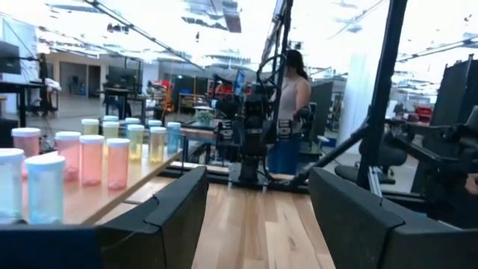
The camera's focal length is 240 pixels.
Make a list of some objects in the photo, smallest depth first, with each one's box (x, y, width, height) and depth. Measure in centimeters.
1. clear blue plastic vial: [25, 154, 41, 70], 19.1 cm
2. pink plastic vial: [107, 138, 23, 52], 28.9 cm
3. pink plastic vial: [11, 128, 30, 52], 29.2 cm
4. pink plastic vial: [80, 134, 25, 52], 29.2 cm
5. pink plastic vial: [55, 132, 26, 50], 29.6 cm
6. yellow plastic vial: [128, 124, 17, 37], 41.6 cm
7. yellow plastic vial: [102, 121, 18, 35], 41.7 cm
8. yellow plastic vial: [149, 126, 18, 37], 41.8 cm
9. yellow plastic vial: [81, 119, 18, 16], 42.2 cm
10. clear blue plastic vial: [167, 122, 14, 32], 50.3 cm
11. black office chair: [335, 140, 72, 45], 202.3 cm
12. black monitor: [107, 67, 31, 23], 484.7 cm

